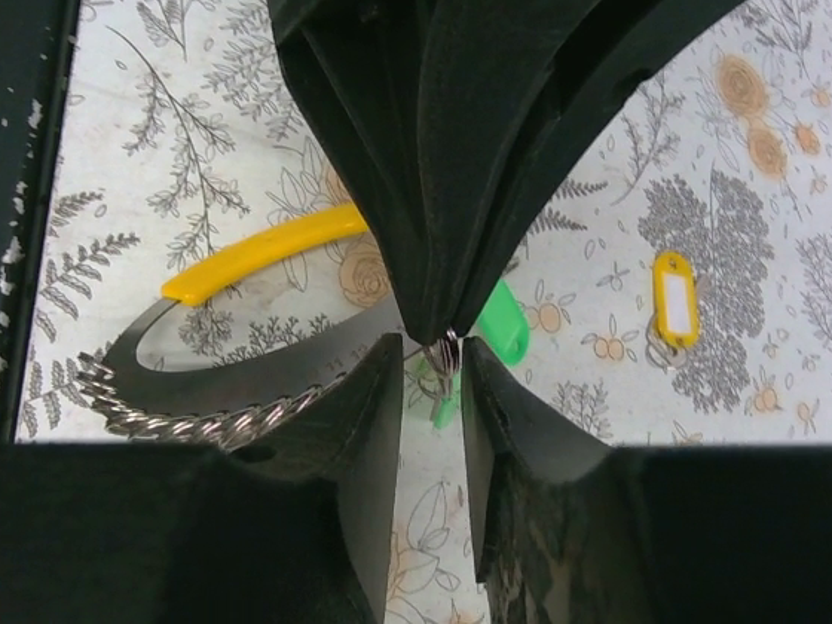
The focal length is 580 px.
real length of the yellow tag in centimeters? A rough figure will do.
Answer:
5 cm
